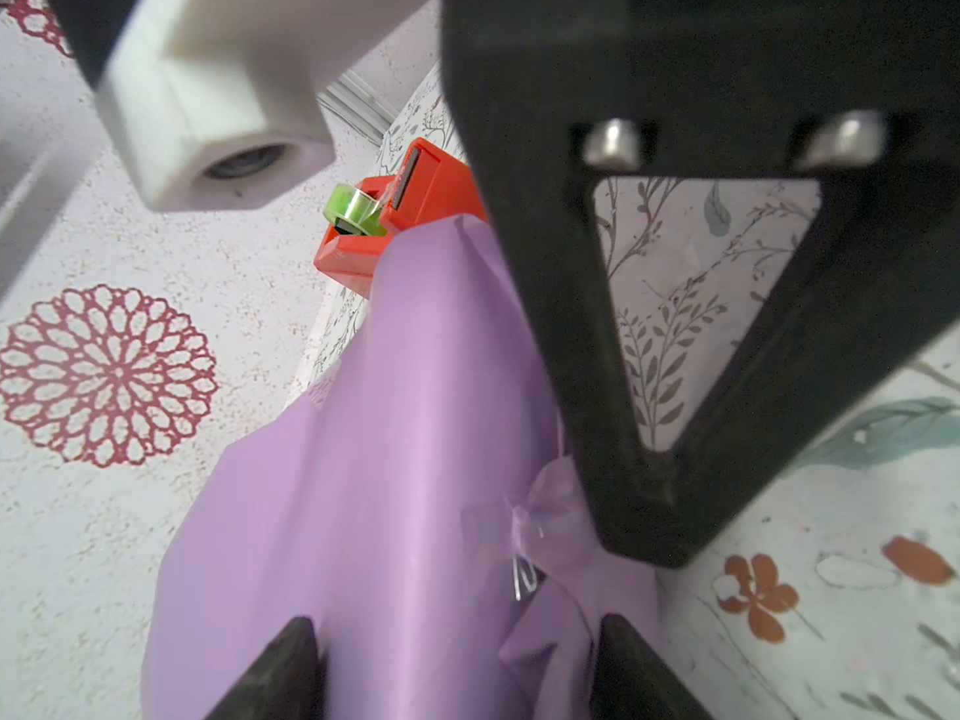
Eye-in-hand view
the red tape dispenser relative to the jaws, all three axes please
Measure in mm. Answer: Left by 22 mm, then up by 69 mm, then forward by 162 mm.
